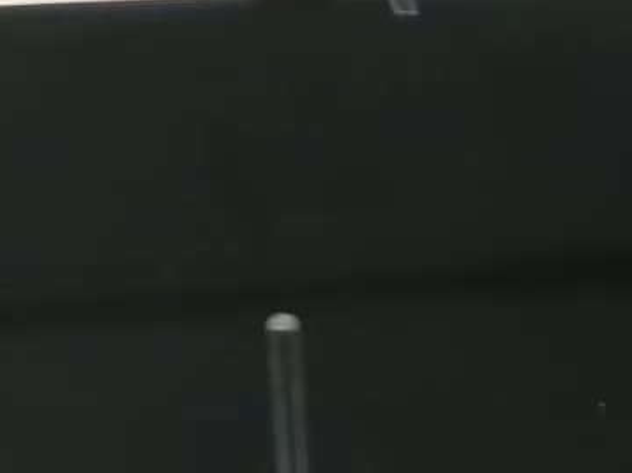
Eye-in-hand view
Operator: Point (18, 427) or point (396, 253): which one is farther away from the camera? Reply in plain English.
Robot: Depth comparison of point (18, 427) and point (396, 253): the farther is point (396, 253).
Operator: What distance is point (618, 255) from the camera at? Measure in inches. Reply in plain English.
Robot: Looking through the camera, point (618, 255) is about 27.6 in away.
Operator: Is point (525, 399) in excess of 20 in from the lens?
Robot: yes
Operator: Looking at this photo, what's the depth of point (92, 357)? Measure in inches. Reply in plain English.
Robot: From the viewpoint of this photo, point (92, 357) is 24.3 in away.
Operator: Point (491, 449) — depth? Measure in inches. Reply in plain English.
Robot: The estimated depth of point (491, 449) from the camera is 22.9 in.
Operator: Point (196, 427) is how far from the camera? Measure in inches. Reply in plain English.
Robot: Relative to the camera, point (196, 427) sits at a depth of 23.0 in.
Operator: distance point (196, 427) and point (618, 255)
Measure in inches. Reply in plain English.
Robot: The 3D distance between point (196, 427) and point (618, 255) comes to 11.8 in.
